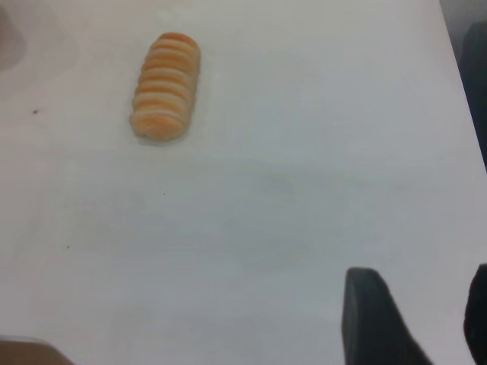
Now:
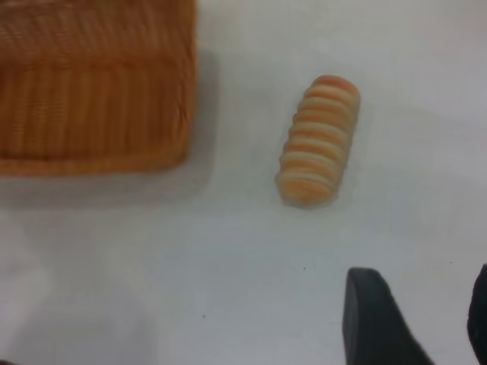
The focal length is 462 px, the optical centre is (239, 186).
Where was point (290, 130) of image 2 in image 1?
[139, 78]
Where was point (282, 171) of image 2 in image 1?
[136, 110]
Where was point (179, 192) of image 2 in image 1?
[35, 140]
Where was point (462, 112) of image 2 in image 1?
[284, 66]
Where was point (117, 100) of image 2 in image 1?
out of view
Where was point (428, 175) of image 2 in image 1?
[262, 114]
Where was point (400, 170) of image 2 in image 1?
[240, 111]
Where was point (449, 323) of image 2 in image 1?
[287, 222]
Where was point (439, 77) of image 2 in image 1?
[265, 40]
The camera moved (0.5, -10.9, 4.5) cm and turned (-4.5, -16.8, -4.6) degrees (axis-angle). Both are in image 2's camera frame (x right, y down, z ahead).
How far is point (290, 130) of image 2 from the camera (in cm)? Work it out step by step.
Same point in image 1: (139, 78)
Lens distortion: small
With the camera's turn undone = (139, 78) rotated by (4.5, 16.8, 4.6) degrees = (286, 39)
Parallax in y = 39 − 130 = -91 px
Pixels from centre = 39 − 186 = -147 px
Depth = (focal length × move down − pixels from centre × move ahead) / parallax = (462 × (-10.9) − (-147) × 4.5) / (-91) = (-5035.8 − (-661.5)) / (-91) = -4374.3 / (-91) = 48.1 cm
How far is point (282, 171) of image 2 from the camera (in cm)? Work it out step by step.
Same point in image 1: (136, 110)
Lens distortion: small
With the camera's turn undone = (136, 110) rotated by (4.5, 16.8, 4.6) degrees = (280, 71)
Parallax in y = 71 − 171 = -100 px
Pixels from centre = 71 − 186 = -115 px
Depth = (focal length × move down − pixels from centre × move ahead) / parallax = (462 × (-10.9) − (-115) × 4.5) / (-100) = (-5035.8 − (-517.5)) / (-100) = -4518.3 / (-100) = 45.2 cm
